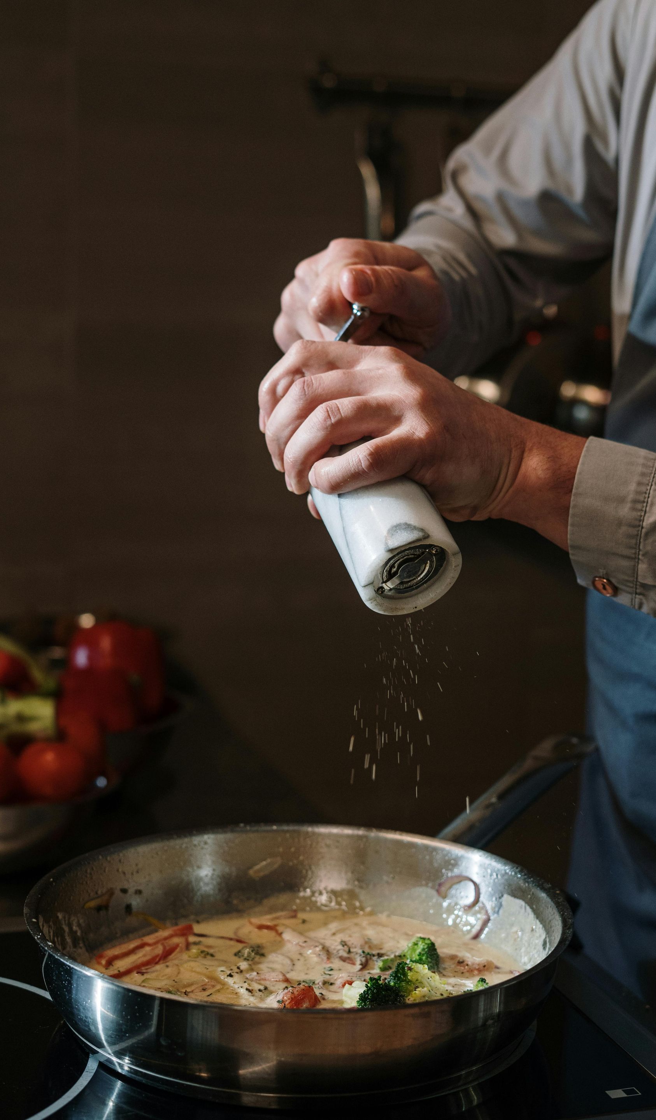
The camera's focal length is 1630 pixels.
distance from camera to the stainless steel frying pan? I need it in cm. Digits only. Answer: 76.4
